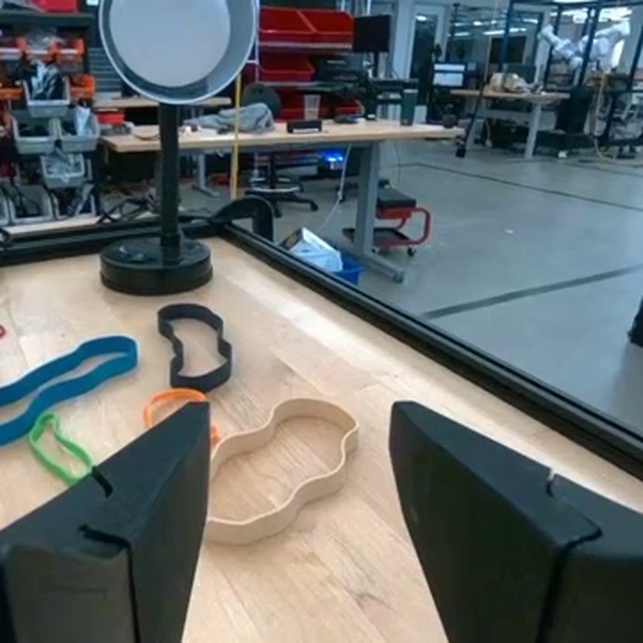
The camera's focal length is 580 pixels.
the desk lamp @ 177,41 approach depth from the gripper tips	0.415 m
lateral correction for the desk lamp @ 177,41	Left
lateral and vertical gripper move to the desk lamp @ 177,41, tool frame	Left by 0.063 m and up by 0.104 m
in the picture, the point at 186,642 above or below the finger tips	Below
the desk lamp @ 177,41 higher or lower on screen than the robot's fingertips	Higher
